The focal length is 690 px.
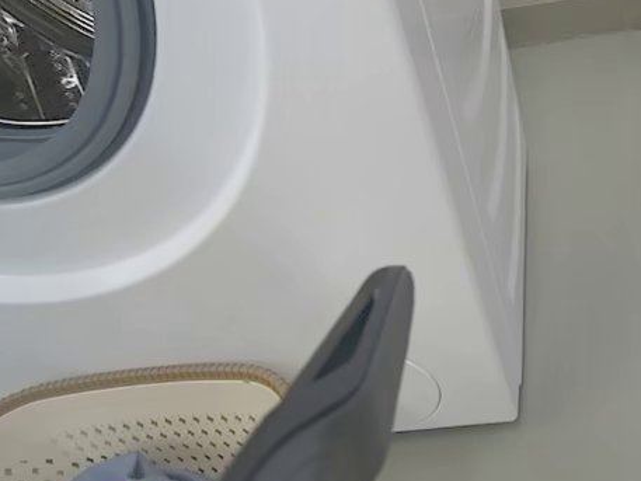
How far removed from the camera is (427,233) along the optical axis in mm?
424

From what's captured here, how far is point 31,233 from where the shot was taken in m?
0.533

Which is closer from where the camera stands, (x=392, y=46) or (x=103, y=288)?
(x=392, y=46)

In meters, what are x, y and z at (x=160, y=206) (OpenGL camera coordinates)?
(-0.097, 0.023, -0.487)

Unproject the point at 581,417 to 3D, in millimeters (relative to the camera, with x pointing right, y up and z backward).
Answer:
(205, -145, -543)

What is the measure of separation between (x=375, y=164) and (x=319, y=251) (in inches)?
3.28

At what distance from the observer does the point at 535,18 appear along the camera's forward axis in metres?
0.982

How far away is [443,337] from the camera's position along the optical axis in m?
0.488

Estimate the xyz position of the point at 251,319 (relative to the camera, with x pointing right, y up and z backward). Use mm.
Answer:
(-44, -53, -521)

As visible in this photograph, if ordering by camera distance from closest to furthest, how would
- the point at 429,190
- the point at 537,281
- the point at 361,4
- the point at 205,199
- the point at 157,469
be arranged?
the point at 361,4
the point at 429,190
the point at 205,199
the point at 157,469
the point at 537,281

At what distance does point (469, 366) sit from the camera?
0.506 metres

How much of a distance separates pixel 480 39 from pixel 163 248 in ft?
0.943

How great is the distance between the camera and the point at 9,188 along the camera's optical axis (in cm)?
50.9

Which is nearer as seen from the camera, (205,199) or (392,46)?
(392,46)

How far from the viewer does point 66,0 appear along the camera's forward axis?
24.69 inches

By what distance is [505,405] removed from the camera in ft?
1.748

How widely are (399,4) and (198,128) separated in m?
0.153

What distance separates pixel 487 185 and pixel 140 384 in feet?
0.973

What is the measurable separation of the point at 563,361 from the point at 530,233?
18.1 centimetres

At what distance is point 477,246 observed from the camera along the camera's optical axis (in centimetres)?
45.8

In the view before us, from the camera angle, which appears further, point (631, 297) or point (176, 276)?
point (631, 297)

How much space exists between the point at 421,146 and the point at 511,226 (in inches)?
10.27

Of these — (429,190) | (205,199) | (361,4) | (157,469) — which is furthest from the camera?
(157,469)
